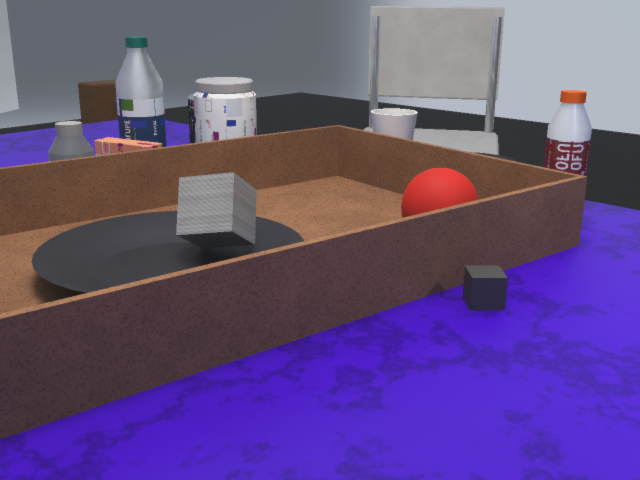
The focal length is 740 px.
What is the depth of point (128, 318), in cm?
47.2
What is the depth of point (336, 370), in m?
0.522
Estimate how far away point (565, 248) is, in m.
0.774
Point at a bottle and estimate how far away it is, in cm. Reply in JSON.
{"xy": [140, 95], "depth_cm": 99.3}
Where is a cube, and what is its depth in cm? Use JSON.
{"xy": [216, 210], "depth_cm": 69.2}
